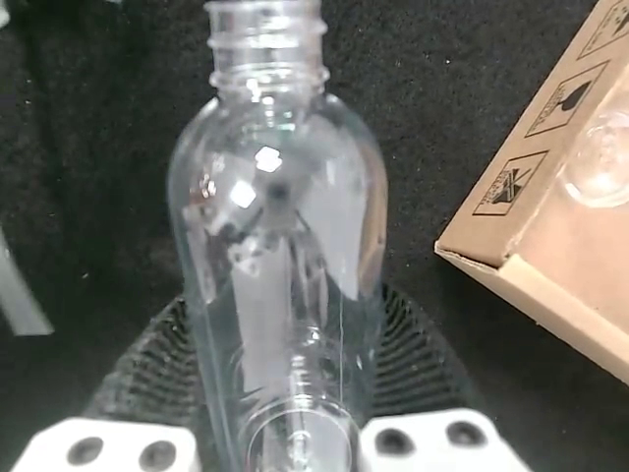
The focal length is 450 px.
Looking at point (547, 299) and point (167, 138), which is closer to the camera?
point (547, 299)

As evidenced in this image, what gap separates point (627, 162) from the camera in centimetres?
15.7

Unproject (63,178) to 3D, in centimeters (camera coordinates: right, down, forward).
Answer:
(-8.4, -1.8, 15.3)

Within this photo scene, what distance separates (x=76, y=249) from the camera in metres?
0.155

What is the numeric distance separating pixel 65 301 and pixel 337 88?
120 mm

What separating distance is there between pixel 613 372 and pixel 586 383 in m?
0.015

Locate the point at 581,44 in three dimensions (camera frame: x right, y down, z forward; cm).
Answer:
(8.9, -6.1, 14.6)

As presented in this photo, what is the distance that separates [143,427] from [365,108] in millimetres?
115

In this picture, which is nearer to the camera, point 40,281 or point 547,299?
point 547,299

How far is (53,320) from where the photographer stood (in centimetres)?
15.7

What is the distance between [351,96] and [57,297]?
0.405 feet

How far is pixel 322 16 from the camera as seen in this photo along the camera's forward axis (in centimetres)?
15.0

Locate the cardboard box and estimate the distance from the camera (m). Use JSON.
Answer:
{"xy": [511, 266], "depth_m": 0.111}

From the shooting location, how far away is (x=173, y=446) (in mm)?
90

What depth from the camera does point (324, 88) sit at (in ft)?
0.496

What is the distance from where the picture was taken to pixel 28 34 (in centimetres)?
14.9

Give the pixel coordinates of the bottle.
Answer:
(280, 217)

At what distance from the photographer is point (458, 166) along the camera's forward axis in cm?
15.6
